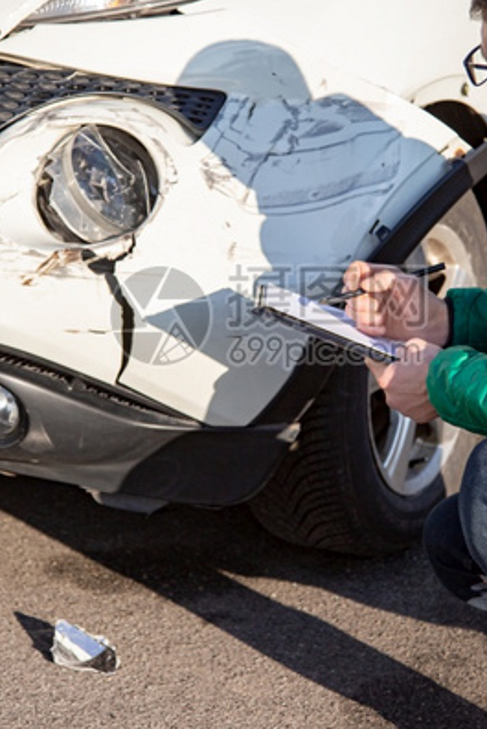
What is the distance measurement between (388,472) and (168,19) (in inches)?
42.0

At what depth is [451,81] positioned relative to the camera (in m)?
2.93

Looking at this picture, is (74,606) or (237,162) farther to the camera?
(74,606)

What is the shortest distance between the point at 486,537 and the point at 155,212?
0.77 m

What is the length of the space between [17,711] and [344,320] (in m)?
0.93

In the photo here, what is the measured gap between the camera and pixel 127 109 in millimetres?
2439

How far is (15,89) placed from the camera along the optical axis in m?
2.48

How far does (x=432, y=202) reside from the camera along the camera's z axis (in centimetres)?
269

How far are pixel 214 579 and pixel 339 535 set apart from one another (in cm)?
30

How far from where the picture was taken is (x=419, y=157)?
8.83 ft

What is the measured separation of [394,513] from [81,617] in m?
0.69

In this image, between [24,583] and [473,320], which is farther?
[24,583]

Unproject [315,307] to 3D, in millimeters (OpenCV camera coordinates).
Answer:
(120, -95, 2356)

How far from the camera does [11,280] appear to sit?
7.80 ft

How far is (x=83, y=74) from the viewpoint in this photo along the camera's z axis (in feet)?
8.23

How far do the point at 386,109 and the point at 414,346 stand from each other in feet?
1.92

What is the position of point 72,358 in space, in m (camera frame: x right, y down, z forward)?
(-0.29, -0.01, 2.43)

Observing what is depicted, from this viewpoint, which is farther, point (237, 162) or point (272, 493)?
point (272, 493)

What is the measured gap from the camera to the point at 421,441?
322 centimetres

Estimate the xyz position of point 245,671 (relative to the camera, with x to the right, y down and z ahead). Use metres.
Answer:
(0.00, 0.59, 2.74)

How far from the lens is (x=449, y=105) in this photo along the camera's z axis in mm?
3001
